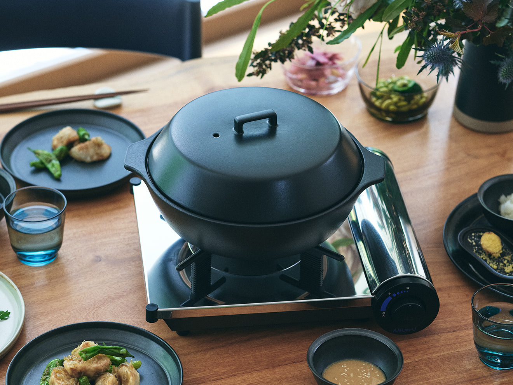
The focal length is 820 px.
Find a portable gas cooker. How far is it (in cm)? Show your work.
Position in the image: (292, 277)
Edge pixels: (145, 277), (425, 270)
Apparent size = √((425 − 145)² + (277 − 270)²) = 280 px
Actual size ≈ 32.4 cm
Distance from the camera = focal length × actual size / apparent size = 820 × 32.4 / 280 = 94.9 cm
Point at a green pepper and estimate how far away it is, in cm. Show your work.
Position in the image: (107, 350)
Edge pixels: (78, 351), (133, 356)
Apparent size = √((133 − 78)² + (356 − 351)²) = 55 px
Actual size ≈ 5.8 cm
Distance from the camera = focal length × actual size / apparent size = 820 × 5.8 / 55 = 86.5 cm
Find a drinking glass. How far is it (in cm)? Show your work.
Position in the image: (35, 224)
Edge pixels: (34, 186), (36, 265)
Apparent size = √((36 − 34)² + (265 − 186)²) = 79 px
Actual size ≈ 9.9 cm
Distance from the camera = focal length × actual size / apparent size = 820 × 9.9 / 79 = 102.8 cm
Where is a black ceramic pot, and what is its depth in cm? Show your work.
Position in the image: (254, 171)
Edge pixels: (124, 165), (383, 177)
Apparent size = √((383 − 124)² + (177 − 165)²) = 259 px
Actual size ≈ 27.7 cm
Distance from the camera = focal length × actual size / apparent size = 820 × 27.7 / 259 = 87.7 cm
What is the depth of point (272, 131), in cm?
88.7
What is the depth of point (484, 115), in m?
1.262
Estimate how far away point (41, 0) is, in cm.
138.3
